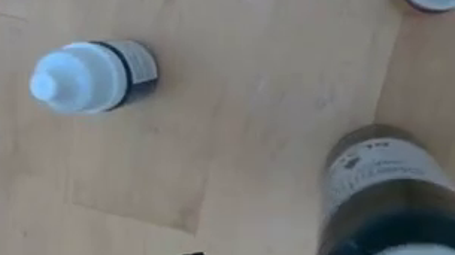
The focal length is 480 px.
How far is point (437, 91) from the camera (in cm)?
14.6
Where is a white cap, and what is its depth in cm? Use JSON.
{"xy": [79, 81], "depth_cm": 11.0}
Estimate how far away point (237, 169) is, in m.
0.16
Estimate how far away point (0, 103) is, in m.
0.16
